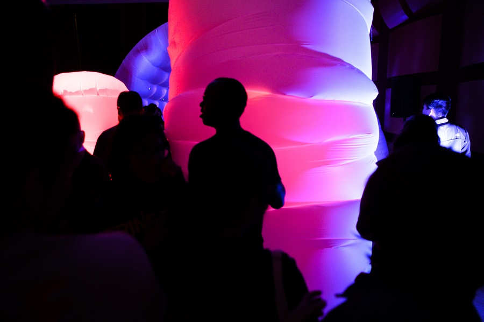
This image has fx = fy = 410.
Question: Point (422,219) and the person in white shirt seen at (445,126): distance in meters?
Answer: 2.32 metres

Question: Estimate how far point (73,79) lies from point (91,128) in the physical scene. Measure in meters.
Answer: 0.57 metres

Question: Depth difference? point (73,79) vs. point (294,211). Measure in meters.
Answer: 1.55 metres

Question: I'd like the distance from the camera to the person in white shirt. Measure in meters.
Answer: 3.74 metres

